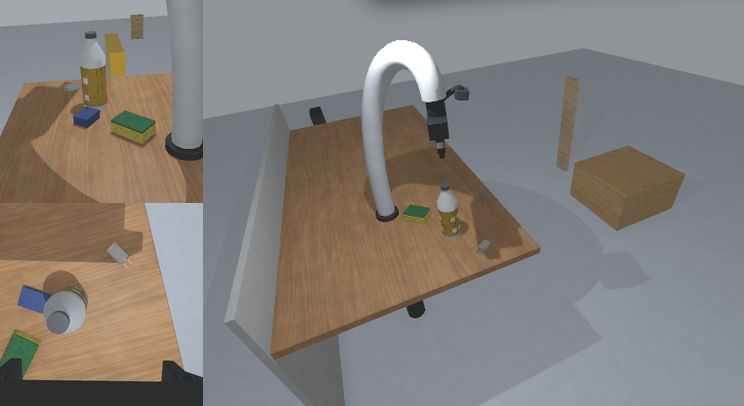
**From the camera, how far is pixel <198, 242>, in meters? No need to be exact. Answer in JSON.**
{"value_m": 1.14}

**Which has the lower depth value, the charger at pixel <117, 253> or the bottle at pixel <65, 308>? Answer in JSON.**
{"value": "bottle"}

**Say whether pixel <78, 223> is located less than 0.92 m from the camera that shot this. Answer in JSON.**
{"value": true}

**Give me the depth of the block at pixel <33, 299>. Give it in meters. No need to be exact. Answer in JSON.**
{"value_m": 0.48}

